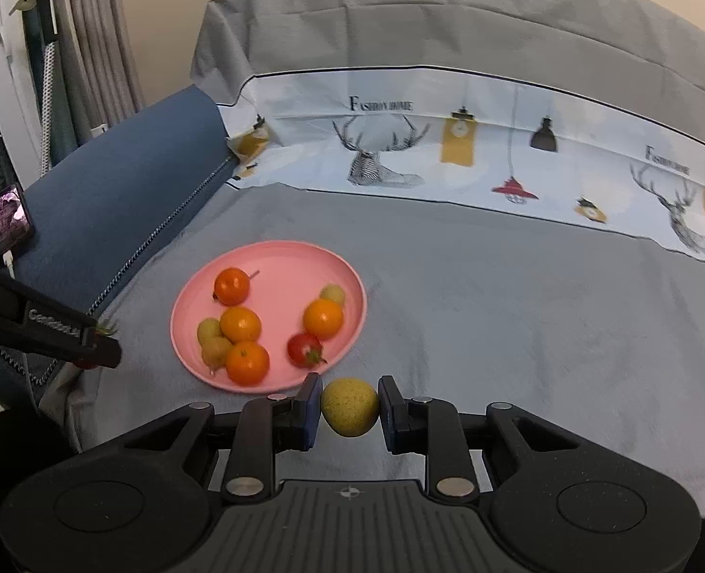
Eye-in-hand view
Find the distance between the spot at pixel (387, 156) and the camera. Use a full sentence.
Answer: The picture puts the spot at pixel (387, 156) at a depth of 59.9 cm.
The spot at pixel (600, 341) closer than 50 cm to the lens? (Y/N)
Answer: Y
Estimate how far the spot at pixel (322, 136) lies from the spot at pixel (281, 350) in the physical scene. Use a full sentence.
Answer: The real-world distance between the spot at pixel (281, 350) and the spot at pixel (322, 136) is approximately 48.2 cm.
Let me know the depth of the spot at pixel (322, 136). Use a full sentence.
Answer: Relative to the camera, the spot at pixel (322, 136) sits at a depth of 65.6 cm.
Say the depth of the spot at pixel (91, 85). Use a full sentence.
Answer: Looking through the camera, the spot at pixel (91, 85) is about 65.4 cm away.
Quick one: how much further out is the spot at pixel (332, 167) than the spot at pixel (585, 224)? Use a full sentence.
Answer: How much farther the spot at pixel (332, 167) is than the spot at pixel (585, 224) from the camera: 12.5 cm.
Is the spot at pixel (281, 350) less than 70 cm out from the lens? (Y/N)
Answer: Y
